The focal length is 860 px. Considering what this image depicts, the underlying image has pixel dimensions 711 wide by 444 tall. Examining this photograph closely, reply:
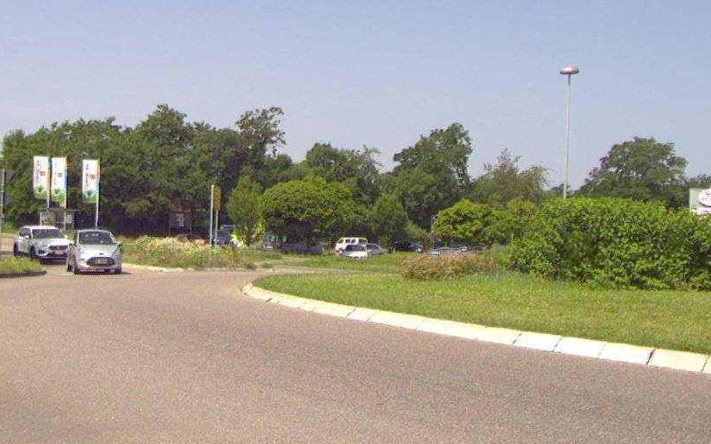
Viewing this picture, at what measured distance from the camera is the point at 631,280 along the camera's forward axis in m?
17.9

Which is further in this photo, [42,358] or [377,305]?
[377,305]

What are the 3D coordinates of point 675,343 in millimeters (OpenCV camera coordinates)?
(3216, 1217, 9865)

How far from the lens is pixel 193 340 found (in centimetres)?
946

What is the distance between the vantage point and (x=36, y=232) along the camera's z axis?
36.3 m

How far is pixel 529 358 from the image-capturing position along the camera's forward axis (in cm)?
919

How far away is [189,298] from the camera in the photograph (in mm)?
14342

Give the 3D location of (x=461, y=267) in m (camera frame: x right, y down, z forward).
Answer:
(2.08, 0.91, 18.65)

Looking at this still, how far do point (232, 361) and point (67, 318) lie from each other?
11.6 ft

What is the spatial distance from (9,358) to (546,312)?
22.5 feet

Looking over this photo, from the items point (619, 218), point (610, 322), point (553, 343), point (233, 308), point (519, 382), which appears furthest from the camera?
point (619, 218)

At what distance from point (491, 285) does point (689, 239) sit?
4619mm

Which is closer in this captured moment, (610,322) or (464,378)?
(464,378)

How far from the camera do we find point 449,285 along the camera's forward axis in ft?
53.3

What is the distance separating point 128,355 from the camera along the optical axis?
8.37m

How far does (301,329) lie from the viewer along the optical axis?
10818 millimetres

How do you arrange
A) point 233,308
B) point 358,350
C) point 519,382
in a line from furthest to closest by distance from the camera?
point 233,308 → point 358,350 → point 519,382

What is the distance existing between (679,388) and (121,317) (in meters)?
6.67

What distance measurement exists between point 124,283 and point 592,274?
9.30 metres

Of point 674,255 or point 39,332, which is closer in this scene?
point 39,332

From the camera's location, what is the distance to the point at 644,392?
7.75 meters

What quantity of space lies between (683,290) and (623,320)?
434 cm

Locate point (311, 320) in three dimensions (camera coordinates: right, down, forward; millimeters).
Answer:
(-615, 1257, 11630)
